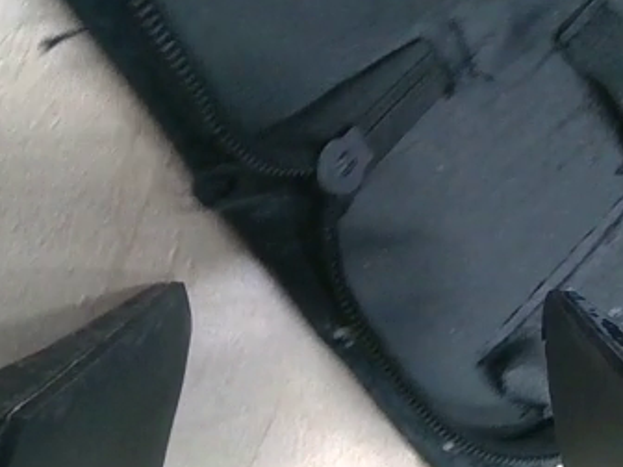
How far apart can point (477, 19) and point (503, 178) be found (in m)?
0.035

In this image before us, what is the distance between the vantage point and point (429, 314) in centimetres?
17.0

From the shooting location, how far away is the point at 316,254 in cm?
15.6

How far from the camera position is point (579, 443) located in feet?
0.380

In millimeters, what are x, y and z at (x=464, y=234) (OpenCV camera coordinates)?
(33, 0, 167)

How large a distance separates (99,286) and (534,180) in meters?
0.091

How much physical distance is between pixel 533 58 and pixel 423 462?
98 mm

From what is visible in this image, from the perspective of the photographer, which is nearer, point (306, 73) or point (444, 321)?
point (306, 73)

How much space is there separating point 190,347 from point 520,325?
7.3 cm

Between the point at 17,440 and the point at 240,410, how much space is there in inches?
3.47

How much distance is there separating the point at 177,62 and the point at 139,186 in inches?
1.03

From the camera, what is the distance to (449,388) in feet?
0.585

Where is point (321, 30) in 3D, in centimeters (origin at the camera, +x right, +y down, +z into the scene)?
(0.2, -3.6, 13.8)

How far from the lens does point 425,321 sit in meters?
0.170

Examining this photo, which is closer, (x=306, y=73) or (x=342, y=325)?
(x=306, y=73)

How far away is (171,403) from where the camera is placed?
14.2cm

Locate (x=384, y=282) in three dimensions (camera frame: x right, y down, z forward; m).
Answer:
(0.015, 0.010, 0.163)

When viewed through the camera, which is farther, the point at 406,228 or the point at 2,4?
the point at 406,228

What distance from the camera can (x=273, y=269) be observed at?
6.20 inches

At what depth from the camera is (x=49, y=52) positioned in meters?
0.130

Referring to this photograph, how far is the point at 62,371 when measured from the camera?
104 millimetres
